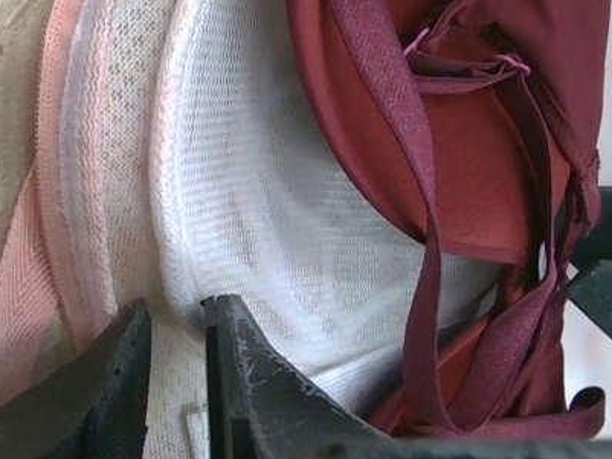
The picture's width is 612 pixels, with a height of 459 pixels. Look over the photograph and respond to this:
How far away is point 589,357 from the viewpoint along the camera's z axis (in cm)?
34.8

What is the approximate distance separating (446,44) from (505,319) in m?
0.075

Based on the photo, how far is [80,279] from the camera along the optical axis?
5.06 inches

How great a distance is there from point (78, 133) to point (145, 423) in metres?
0.059

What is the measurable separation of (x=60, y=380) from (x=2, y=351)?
1.46 inches

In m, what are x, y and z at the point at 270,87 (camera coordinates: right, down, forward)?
(-0.009, -0.033, 0.153)

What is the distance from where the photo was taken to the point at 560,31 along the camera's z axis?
0.173m

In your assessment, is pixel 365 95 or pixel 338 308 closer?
pixel 365 95

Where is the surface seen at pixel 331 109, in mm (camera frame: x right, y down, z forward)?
(5, -25, 135)

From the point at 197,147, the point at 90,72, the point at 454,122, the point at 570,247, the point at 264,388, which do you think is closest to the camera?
the point at 264,388

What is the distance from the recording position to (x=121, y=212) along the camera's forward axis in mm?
130

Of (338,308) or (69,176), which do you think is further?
(338,308)

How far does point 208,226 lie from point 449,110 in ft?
0.215

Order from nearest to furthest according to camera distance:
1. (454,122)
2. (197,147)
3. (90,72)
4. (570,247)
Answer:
(90,72) < (197,147) < (454,122) < (570,247)

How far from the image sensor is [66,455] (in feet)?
0.213

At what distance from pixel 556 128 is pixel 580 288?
0.137ft

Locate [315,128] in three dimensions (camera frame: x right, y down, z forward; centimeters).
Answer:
(0.2, -2.5, 16.6)

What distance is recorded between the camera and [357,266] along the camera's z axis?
0.602ft

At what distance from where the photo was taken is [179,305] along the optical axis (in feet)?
0.466

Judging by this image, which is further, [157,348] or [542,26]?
[542,26]

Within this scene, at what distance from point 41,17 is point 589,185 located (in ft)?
0.492

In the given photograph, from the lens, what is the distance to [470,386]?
18.8 centimetres

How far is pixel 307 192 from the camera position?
0.170 meters
